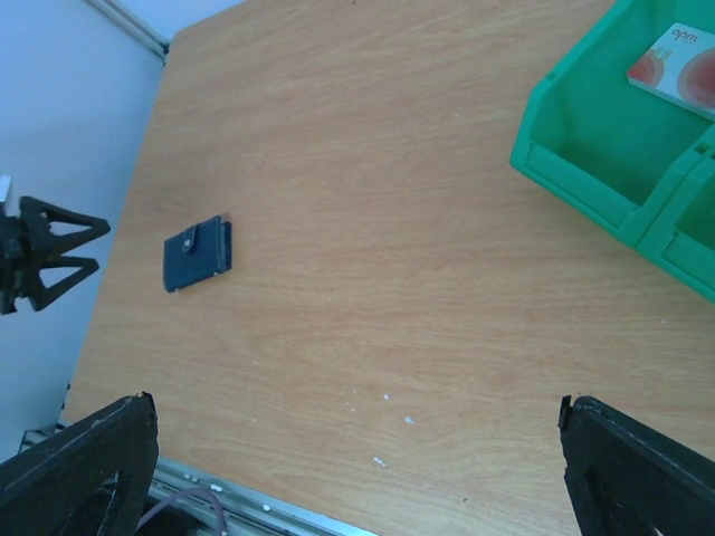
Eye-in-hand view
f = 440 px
Q1. Estimate the camera's range to the spot at pixel [70, 396]. (in mm) Roughly is fine.
A1. I'd estimate 655 millimetres.

Q2. Along the viewing direction, how far away is the spot at pixel [321, 136] (mm)? Roughly is fine.
A2. Close to 536 millimetres.

Q3. How far into the scene is the spot at pixel [250, 273], counting from the camera (mm)? Roughly is fine.
A3. Its depth is about 531 millimetres.

Q4. what's the gap in depth from the spot at pixel [659, 476] to the spot at pixel [689, 108]
(in mm) Roughly is fine.
A4. Depth difference is 266 millimetres.

Q5. Is the spot at pixel [712, 131] nearer than 110 millimetres to the camera or not?
A5. no

Q6. How far is the spot at pixel [667, 198] from me, looking through this camera (mm)? Roughly is fine.
A6. The camera is 267 millimetres from the spot at pixel [667, 198].

Q7. How far from the spot at pixel [712, 131] is the spot at pixel [70, 396] (mm)? Roughly is fine.
A7. Estimated: 802 millimetres.

